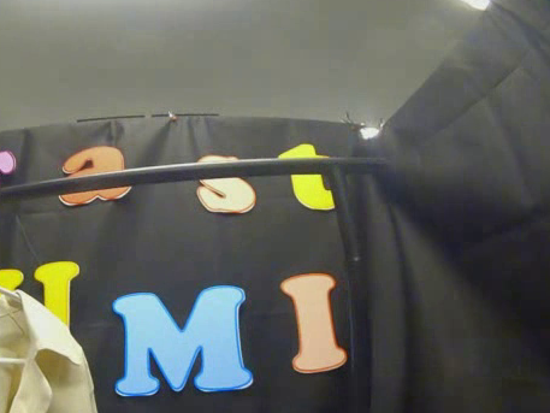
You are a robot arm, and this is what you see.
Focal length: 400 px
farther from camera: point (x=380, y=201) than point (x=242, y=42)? no
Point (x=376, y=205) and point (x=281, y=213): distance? 1 ft
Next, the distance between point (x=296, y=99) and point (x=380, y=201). 7 ft
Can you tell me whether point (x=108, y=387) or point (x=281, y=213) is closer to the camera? point (x=108, y=387)
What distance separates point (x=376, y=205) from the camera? 4 ft
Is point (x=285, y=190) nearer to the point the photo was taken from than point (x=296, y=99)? yes
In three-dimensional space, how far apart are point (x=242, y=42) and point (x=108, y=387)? 8 ft
